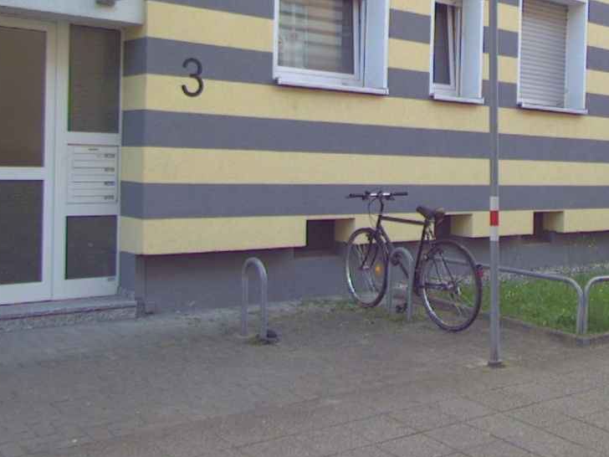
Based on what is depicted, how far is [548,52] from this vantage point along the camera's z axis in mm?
9731

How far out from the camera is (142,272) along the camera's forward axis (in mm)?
6917

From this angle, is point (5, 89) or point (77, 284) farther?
point (5, 89)

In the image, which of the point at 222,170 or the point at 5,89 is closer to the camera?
the point at 222,170

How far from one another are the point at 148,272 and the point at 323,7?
3.06 meters

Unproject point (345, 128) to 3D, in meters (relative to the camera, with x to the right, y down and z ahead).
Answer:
(0.40, -0.90, 7.77)

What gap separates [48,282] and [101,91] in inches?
59.4

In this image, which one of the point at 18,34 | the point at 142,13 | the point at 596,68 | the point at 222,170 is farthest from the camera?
the point at 596,68

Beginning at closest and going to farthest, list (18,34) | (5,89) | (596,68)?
(18,34), (5,89), (596,68)

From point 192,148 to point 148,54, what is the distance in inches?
31.7

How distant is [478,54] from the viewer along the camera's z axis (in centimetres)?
875

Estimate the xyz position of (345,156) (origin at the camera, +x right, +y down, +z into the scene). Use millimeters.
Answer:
(395, -650, 7819)

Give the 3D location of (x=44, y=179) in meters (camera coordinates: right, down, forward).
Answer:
(-1.98, -0.37, 6.69)

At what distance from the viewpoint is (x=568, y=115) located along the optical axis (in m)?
9.66

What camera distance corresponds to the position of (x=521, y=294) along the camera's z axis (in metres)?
7.46

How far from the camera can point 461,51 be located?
8933 mm

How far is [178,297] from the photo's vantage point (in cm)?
712

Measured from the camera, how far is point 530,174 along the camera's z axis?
9.33m

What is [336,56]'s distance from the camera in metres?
8.19

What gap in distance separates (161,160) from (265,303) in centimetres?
153

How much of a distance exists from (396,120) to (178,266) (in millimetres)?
2552

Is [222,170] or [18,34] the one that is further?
[18,34]

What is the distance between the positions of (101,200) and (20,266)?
0.78m
